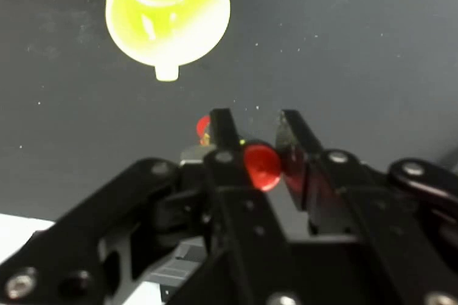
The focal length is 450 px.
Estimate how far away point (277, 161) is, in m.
0.161
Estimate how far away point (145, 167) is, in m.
0.120
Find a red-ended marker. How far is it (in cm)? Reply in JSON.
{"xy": [260, 157], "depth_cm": 15.8}
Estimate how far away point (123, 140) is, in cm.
50.7
